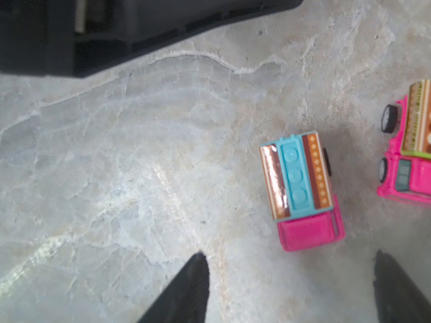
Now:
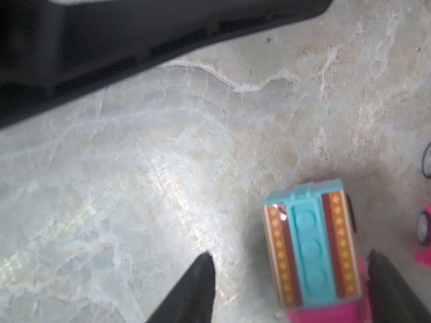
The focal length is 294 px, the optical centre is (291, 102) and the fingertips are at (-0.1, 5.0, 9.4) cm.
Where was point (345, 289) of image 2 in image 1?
[320, 202]
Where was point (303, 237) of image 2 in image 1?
[289, 166]
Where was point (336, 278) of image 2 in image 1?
[314, 194]
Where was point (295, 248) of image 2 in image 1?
[284, 174]
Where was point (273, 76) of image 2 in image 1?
[264, 60]
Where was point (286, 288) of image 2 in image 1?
[277, 204]
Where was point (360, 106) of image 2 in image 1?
[333, 82]
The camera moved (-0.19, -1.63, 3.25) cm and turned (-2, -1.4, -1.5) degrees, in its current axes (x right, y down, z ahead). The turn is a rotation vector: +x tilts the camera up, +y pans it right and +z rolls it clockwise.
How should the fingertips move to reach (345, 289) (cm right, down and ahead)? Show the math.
Match in image 1: (320, 202)
Lens distortion: small
Corrected for the turn = (320, 202) rotated by (2, 1.4, 1.5) degrees = (324, 192)
Parallax in y = 192 - 289 = -97 px
Pixels from centre = 192 - 102 = 90 px
Depth = (focal length * move down - pixels from centre * move ahead) / parallax = (294 * (-1.63) - 90 * 3.25) / (-97) = (-479.22 - 292.5) / (-97) = -771.72 / (-97) = 8.0 cm
Right of the camera ≈ 1.5 cm
Down from the camera ≈ 4.8 cm
Offset = (right, down, depth) - fingertips = (1.5, 4.8, 8.0) - (-0.1, 5.0, 9.4) = (1.6, -0.2, -1.4) cm
Is that point where the fingertips would close? yes
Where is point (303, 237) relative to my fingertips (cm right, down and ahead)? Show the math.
Match in image 1: (289, 166)
Lens distortion: small
Corrected for the turn = (289, 166) rotated by (2, 1.4, 1.5) degrees = (295, 155)
Parallax in y = 155 - 237 = -82 px
Pixels from centre = 155 - 102 = 53 px
Depth = (focal length * move down - pixels from centre * move ahead) / parallax = (294 * (-1.63) - 53 * 3.25) / (-82) = (-479.22 - 172.25) / (-82) = -651.47 / (-82) = 7.9 cm
Right of the camera ≈ 0.4 cm
Down from the camera ≈ 3.4 cm
Offset = (right, down, depth) - fingertips = (0.4, 3.4, 7.9) - (-0.1, 5.0, 9.4) = (0.5, -1.6, -1.5) cm
Is that point where the fingertips would close? no
